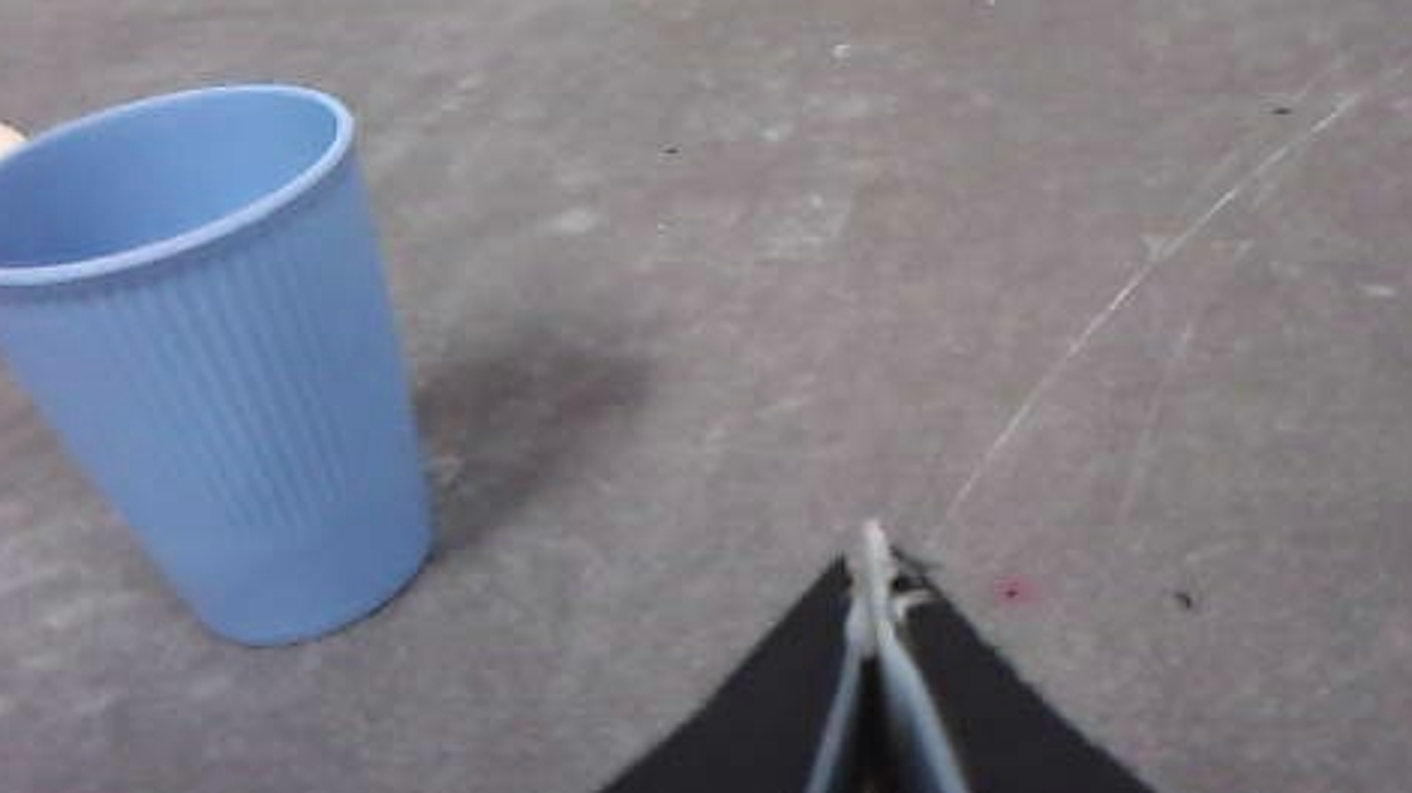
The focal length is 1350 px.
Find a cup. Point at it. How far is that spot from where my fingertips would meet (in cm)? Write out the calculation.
Where the fingertips would meet: pixel (873, 590), depth ≈ 13.4 cm
Cup: pixel (166, 265), depth ≈ 24.5 cm
Forward = object depth - fingertip depth = 24.5 - 13.4 = 11.1 cm
Right of the fingertips ≈ -12.7 cm
Down from the fingertips ≈ -3.7 cm
Distance = √(forward² + right² + down²) = √(11.1² + (-12.7)² + (-3.7)²) = 17.3 cm
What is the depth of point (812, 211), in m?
0.461
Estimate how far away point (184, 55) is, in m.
0.659
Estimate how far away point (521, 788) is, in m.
0.271
